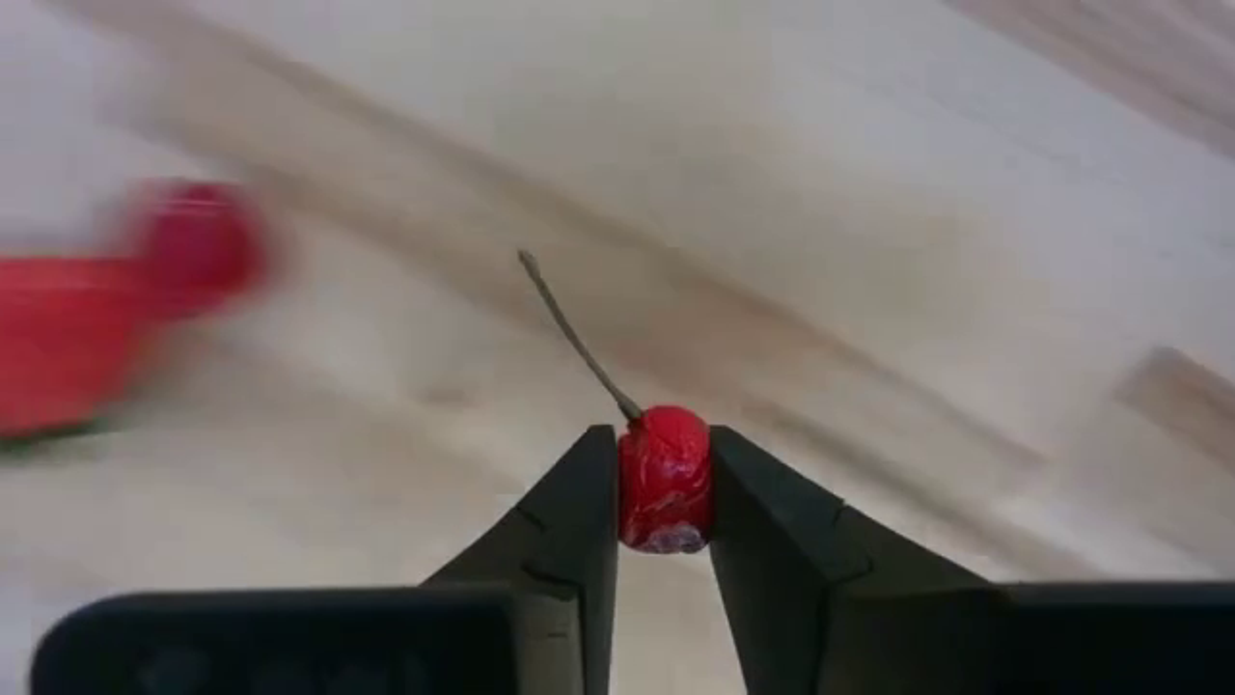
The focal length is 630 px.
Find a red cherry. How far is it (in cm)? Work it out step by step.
Position in the image: (662, 446)
Endpoints: (665, 406), (665, 553)
Apparent size = 553 - 406 = 147 px
Actual size: about 2.3 cm
Distance = focal length * actual size / apparent size = 630 * 2.3 / 147 = 9.9 cm
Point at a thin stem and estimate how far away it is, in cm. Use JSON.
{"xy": [529, 267], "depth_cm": 11.9}
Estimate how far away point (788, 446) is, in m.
0.128
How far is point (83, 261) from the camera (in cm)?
11.3
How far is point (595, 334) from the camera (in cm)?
12.3
